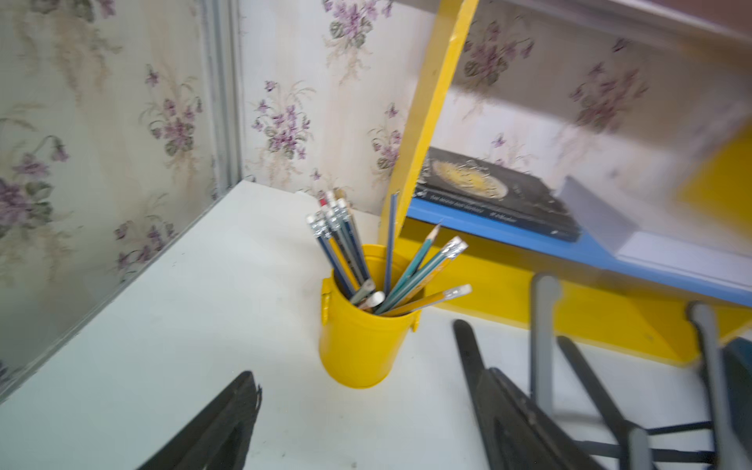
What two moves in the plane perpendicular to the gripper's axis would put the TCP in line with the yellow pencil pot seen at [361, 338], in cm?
Left by 0.9 centimeters, down by 10.0 centimeters
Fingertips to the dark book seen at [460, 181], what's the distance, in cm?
31.2 centimeters
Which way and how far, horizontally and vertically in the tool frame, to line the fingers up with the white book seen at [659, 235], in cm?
Right by 34.0 centimeters, down by 5.6 centimeters
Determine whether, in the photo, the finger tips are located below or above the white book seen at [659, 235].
Below
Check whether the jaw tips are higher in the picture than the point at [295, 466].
Yes
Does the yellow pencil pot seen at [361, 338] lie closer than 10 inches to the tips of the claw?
Yes
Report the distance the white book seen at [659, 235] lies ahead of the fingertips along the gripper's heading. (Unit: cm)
21.2 centimeters
